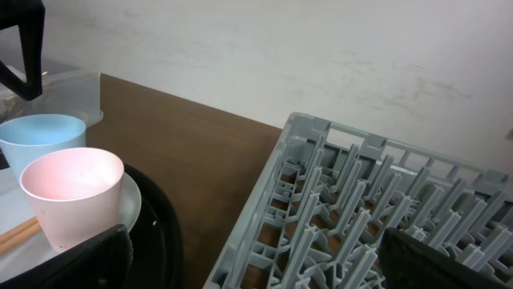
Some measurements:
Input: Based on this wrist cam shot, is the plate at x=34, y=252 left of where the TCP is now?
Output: Yes
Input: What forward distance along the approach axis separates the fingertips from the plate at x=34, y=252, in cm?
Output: ~10.8cm
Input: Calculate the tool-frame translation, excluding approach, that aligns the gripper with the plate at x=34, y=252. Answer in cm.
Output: 21.0cm to the left and 12.6cm down
